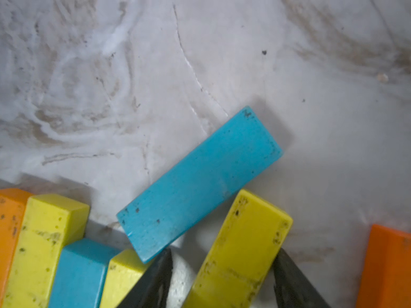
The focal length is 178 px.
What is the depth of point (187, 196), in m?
0.092
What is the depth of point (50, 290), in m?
0.099
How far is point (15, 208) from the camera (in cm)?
10.5
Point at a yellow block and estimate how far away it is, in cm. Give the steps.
Pixel: (241, 248)
Edge pixels: (209, 252), (264, 279)
Apparent span = √((264 − 209)² + (279 − 252)²) = 61 px
Real span ≈ 2.8 cm
Depth = focal length × real span ÷ apparent span = 178 × 2.8 ÷ 61 = 8.2 cm
